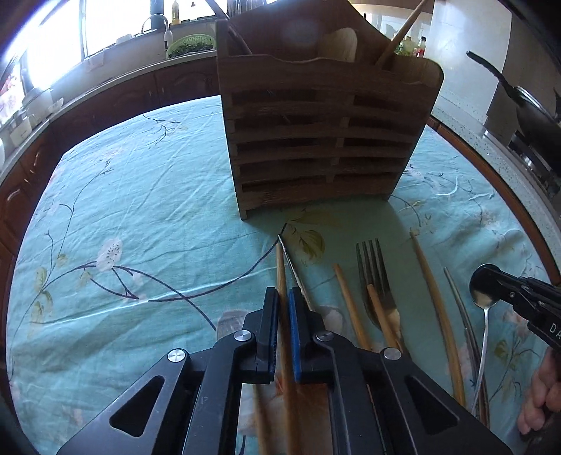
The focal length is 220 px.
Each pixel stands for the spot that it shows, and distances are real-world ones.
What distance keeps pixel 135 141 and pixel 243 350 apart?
0.295m

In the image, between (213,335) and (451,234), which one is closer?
(213,335)

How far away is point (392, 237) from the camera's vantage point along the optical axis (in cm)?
14.8

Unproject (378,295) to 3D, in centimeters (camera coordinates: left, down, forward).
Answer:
(-5.8, 3.4, 12.1)

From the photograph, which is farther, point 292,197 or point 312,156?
point 292,197

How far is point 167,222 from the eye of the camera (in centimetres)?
14.3

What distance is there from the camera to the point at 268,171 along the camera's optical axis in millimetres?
117

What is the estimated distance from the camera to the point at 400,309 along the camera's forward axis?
11.5cm

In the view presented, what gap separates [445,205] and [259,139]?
0.638ft

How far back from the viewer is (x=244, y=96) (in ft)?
0.257

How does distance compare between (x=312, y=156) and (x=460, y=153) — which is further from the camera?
(x=460, y=153)

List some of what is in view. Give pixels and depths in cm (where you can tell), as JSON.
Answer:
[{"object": "wooden chopstick", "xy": [281, 269], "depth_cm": 12.7}, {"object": "spoon", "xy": [484, 300]}, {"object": "wooden rack", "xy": [322, 137], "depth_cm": 10.6}, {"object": "teal flowered cloth", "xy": [147, 195], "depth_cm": 15.8}, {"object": "fork", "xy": [372, 277], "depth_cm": 12.8}]

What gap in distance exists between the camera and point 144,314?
0.103m

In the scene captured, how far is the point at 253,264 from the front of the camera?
5.06 inches

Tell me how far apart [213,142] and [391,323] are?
23.0cm

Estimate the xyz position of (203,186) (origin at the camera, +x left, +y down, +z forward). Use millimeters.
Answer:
(67, -45, 166)

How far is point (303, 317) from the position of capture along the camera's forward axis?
92mm

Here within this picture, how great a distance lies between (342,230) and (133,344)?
0.156m
